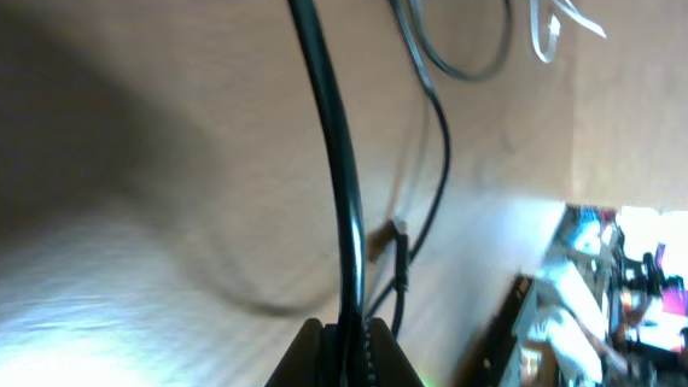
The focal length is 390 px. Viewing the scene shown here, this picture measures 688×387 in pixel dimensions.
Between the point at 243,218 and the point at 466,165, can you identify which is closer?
the point at 243,218

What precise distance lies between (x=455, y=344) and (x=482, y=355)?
82 mm

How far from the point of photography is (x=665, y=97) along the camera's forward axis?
62.7 centimetres

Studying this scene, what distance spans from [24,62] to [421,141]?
7.99 inches

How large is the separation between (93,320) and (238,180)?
6.1 centimetres

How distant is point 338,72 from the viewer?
179 mm

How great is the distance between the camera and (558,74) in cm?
57.5

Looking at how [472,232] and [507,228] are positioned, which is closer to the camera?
[472,232]

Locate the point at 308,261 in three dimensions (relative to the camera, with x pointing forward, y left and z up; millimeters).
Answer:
(175, 16, -30)

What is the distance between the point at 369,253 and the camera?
21.4 cm

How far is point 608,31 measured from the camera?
2.061 ft

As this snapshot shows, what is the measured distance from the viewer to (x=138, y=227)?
0.11m

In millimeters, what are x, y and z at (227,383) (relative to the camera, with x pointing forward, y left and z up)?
(144, 44, -71)

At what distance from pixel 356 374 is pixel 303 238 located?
9.9cm

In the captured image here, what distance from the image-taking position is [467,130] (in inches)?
12.31

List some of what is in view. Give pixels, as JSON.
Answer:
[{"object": "long black cable", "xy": [339, 191]}]

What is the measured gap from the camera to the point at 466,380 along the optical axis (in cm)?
37.3

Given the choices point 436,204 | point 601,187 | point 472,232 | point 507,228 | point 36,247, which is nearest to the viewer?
point 36,247
